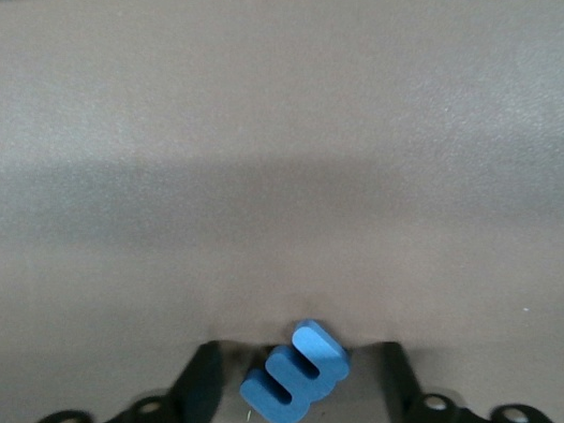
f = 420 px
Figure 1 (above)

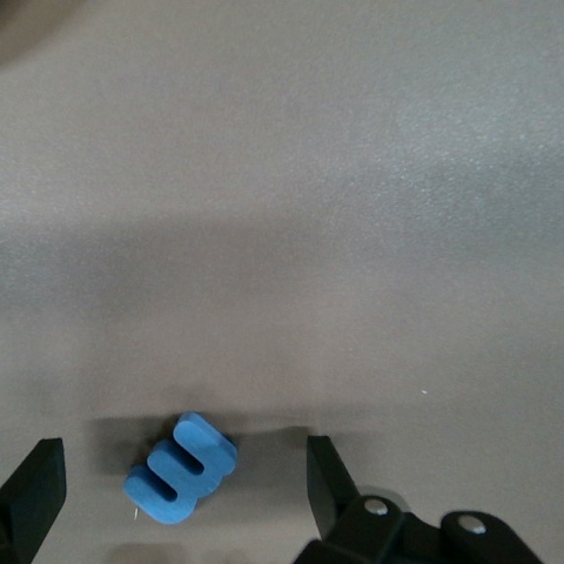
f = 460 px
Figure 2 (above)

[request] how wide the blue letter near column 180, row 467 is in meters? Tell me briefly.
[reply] roughly 0.025 meters
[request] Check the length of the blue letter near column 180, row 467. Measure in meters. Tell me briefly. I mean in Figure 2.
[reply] 0.039 meters end to end.
